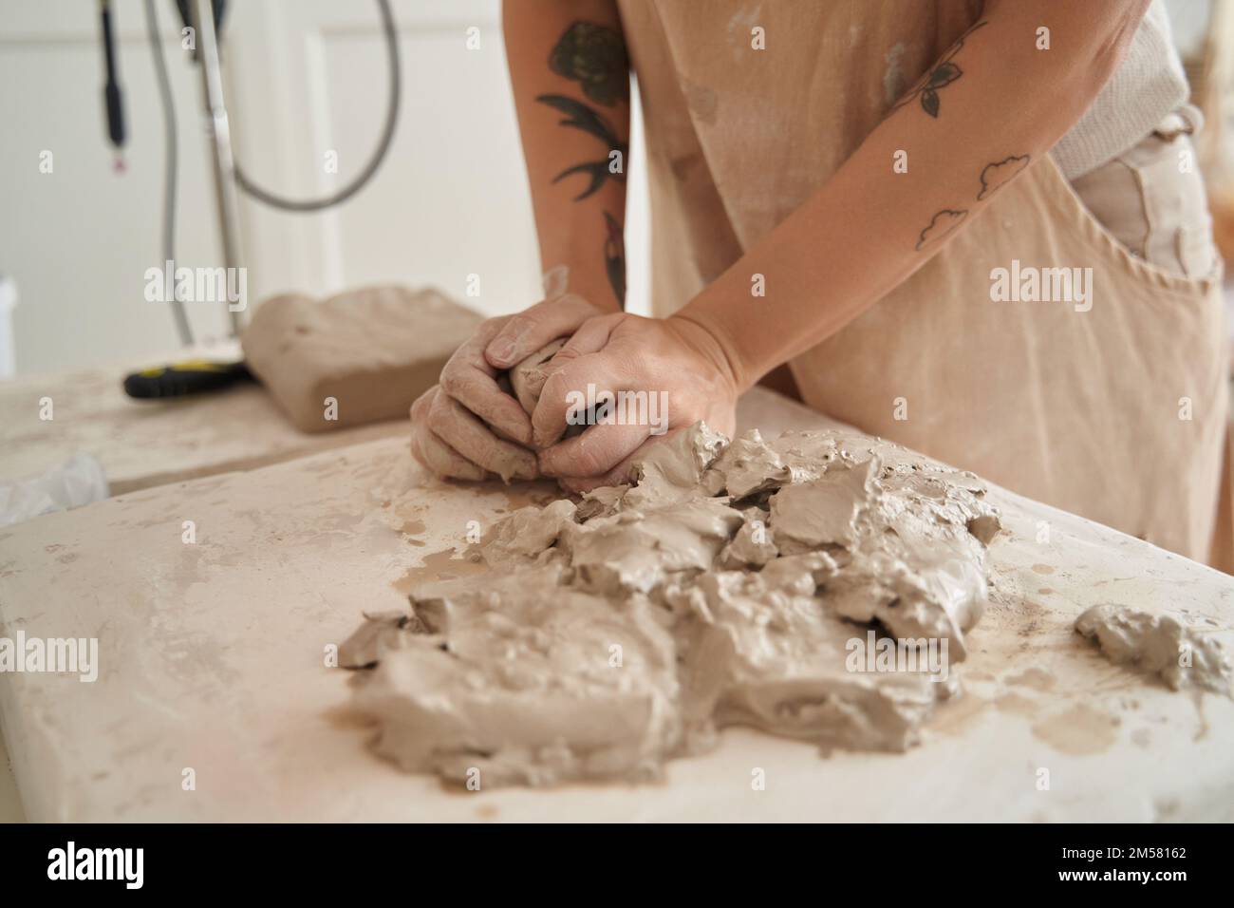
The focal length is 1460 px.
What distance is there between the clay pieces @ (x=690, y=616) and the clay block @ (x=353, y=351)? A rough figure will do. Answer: about 54 cm
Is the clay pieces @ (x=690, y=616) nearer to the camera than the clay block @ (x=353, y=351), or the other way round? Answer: the clay pieces
